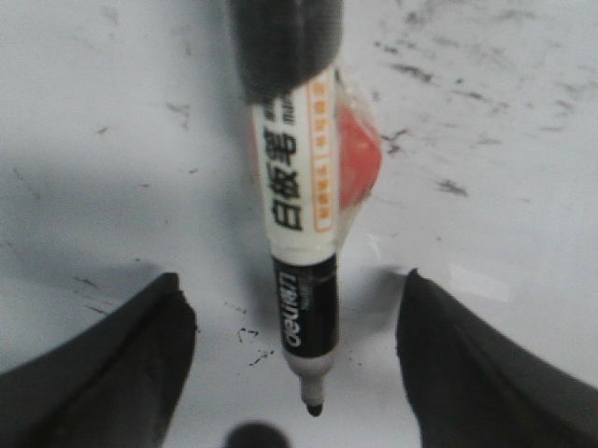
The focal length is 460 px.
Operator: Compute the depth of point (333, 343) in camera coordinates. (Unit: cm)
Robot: Roughly 11 centimetres from the viewpoint.
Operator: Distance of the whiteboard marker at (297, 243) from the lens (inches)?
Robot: Depth: 4 inches.
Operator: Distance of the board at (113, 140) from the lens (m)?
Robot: I'd estimate 0.12 metres.
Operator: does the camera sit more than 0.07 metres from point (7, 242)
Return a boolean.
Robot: true
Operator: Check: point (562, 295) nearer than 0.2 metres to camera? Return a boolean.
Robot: true
